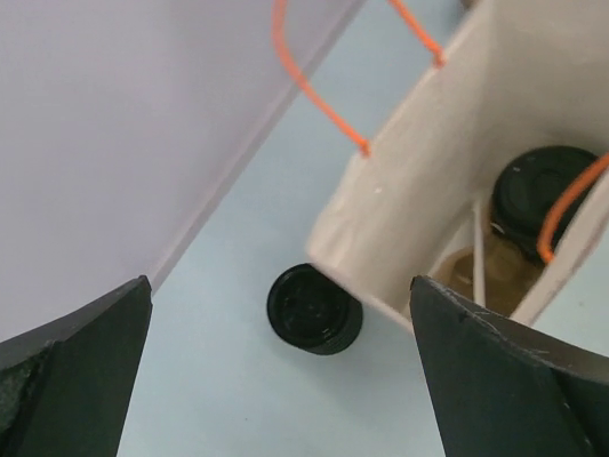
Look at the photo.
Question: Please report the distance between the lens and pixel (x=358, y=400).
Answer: 19.2 in.

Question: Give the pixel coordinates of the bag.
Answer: (x=406, y=223)

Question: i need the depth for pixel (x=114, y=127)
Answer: Pixel (x=114, y=127) sits about 20.8 in away.

